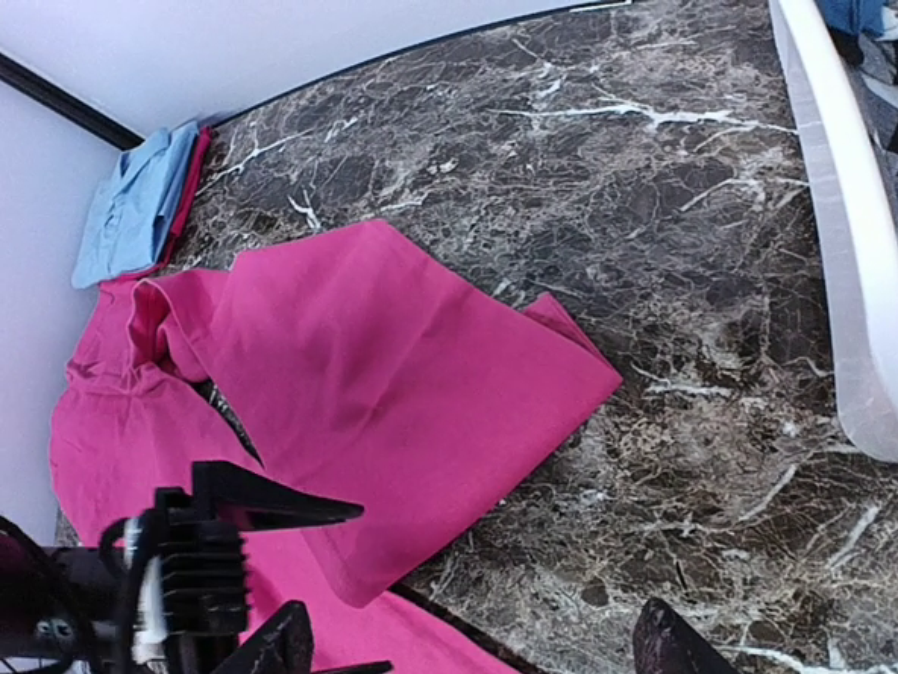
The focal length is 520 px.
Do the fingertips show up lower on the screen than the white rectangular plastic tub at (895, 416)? Yes
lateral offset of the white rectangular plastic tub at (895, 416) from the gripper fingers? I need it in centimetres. Right: 10.1 cm
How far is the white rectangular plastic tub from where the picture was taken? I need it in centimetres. Roughly 9.5 cm
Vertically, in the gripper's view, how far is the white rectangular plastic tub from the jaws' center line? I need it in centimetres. Up: 3.5 cm
